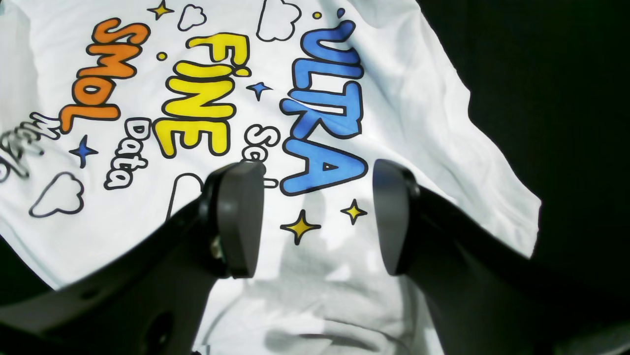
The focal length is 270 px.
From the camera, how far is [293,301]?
206 mm

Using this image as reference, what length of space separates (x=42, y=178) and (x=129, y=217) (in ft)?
0.290

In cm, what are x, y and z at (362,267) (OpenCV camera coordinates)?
(3.7, 7.1, 21.5)

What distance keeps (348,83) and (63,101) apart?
0.899ft

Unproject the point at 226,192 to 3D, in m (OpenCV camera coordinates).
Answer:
(-0.025, 0.004, 0.077)

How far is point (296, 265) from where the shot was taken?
0.703ft

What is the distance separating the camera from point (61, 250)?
212 millimetres

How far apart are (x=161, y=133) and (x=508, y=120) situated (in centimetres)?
33.2

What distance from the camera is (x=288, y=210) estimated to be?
228mm

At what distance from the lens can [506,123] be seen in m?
0.262

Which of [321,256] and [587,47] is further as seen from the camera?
[587,47]

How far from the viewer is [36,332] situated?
0.040 meters

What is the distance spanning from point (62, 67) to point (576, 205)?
0.504m

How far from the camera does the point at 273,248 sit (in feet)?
0.715

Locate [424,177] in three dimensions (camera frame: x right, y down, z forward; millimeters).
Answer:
(97, -1, 240)

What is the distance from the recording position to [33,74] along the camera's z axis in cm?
26.1

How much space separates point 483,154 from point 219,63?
268 mm

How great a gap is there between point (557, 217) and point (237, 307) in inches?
11.04

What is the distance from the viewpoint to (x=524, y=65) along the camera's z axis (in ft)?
0.937

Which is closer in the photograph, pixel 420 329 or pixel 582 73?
pixel 420 329
